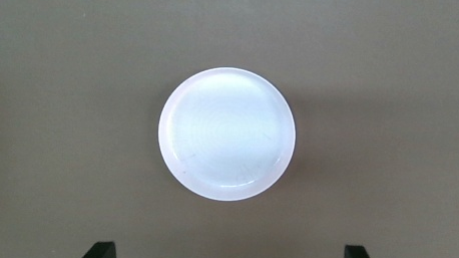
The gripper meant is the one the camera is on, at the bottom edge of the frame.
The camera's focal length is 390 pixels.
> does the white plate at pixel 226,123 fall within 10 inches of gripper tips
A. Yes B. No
B
